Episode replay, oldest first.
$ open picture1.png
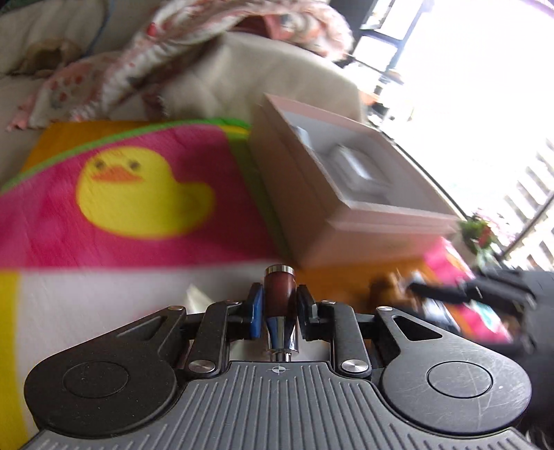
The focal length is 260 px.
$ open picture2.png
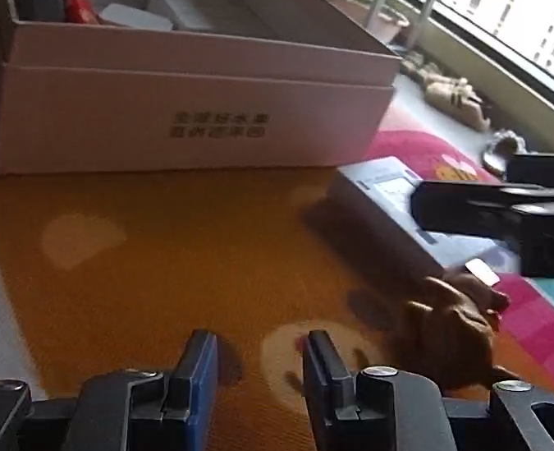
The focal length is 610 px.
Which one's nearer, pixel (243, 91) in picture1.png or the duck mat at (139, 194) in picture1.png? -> The duck mat at (139, 194) in picture1.png
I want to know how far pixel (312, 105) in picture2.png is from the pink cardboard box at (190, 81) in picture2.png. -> 7.0 cm
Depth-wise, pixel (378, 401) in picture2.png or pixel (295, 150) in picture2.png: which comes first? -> Pixel (378, 401) in picture2.png
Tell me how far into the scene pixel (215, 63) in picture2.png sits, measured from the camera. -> 25.4 cm
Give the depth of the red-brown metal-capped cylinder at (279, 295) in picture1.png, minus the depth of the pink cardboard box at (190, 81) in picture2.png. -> -12.7 cm
